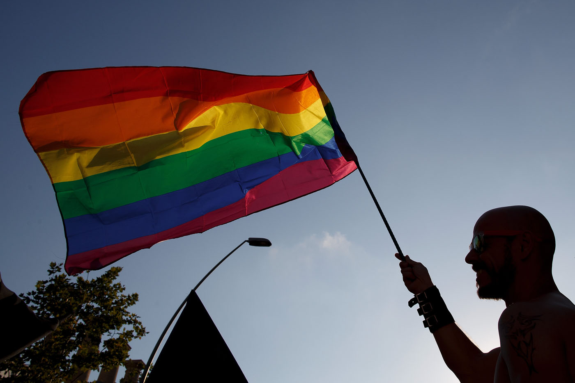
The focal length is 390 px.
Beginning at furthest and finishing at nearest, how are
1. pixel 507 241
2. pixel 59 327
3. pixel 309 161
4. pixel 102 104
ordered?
pixel 59 327, pixel 309 161, pixel 102 104, pixel 507 241

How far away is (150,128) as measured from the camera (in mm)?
5695

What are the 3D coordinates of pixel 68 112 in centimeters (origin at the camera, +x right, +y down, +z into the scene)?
(-296, -107, 521)

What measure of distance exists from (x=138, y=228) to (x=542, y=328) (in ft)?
16.3

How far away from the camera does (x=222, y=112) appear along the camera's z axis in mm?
6145

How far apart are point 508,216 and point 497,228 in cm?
11

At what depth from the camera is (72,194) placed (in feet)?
17.4

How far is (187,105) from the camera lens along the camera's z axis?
229 inches

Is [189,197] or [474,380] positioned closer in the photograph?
[474,380]

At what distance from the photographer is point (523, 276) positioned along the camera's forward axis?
221cm

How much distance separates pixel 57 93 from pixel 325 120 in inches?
159

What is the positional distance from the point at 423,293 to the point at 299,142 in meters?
3.95

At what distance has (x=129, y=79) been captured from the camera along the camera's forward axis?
5.45m

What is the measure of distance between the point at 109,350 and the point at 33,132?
13.0 metres

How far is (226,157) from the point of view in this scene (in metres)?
6.08

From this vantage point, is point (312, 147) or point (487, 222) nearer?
point (487, 222)

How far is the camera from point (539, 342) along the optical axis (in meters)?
1.72

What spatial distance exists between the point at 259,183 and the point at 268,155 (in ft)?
1.66

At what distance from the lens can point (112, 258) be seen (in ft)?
17.3

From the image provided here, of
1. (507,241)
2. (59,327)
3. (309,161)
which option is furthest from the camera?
(59,327)

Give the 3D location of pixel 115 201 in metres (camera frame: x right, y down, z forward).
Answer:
(-2.45, 0.14, 5.48)

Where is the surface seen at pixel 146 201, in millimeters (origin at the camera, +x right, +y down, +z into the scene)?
(-2056, 153, 5621)

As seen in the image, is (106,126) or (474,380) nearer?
(474,380)
